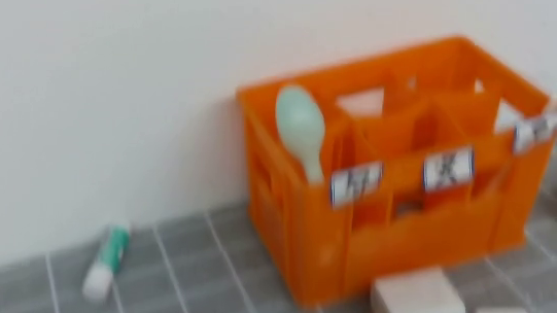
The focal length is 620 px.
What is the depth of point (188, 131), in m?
0.523
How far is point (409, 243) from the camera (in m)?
0.477
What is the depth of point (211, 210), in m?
0.585
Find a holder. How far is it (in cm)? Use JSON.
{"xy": [392, 192], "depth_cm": 43.7}
